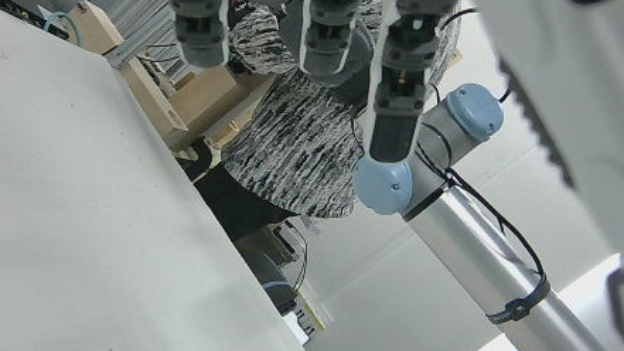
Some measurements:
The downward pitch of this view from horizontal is 7°.
